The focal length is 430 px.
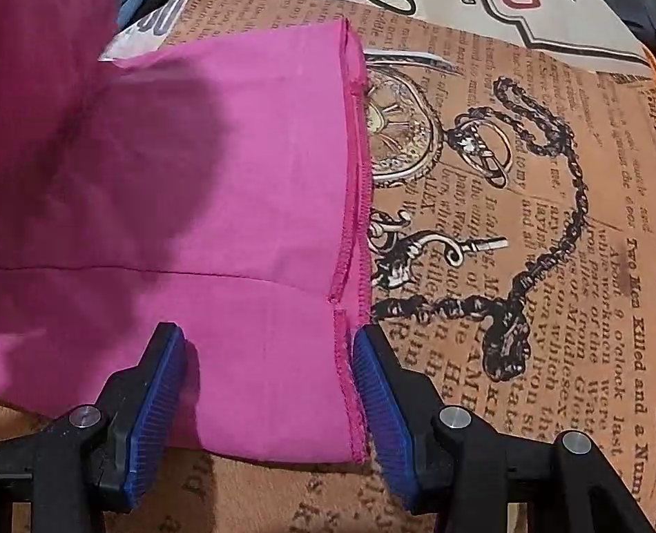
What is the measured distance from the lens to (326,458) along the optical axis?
0.11m

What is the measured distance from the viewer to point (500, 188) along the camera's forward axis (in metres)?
0.21

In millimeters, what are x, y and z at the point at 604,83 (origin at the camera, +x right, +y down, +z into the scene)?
(223, -134, 259)

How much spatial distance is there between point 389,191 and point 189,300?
99 mm

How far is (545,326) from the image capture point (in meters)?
0.16

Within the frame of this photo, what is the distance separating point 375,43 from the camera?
0.27 m

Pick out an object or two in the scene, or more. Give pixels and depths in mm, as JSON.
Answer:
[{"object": "bedspread", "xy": [519, 204], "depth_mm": 202}, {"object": "pink pants", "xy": [155, 188], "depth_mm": 152}]

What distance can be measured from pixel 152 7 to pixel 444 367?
1.370ft

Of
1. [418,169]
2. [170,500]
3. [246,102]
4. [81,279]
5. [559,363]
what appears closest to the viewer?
[170,500]

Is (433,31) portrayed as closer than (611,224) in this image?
No

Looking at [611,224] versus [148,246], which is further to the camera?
[611,224]

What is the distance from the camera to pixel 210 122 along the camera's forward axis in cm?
17.2

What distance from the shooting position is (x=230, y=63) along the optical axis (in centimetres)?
19.7

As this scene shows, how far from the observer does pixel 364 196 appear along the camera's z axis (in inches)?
6.32

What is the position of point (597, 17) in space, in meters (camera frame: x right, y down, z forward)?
(0.258, -0.214, 0.282)

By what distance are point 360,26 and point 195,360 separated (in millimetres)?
266

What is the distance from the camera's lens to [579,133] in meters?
0.23

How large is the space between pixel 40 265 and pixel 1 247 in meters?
0.02
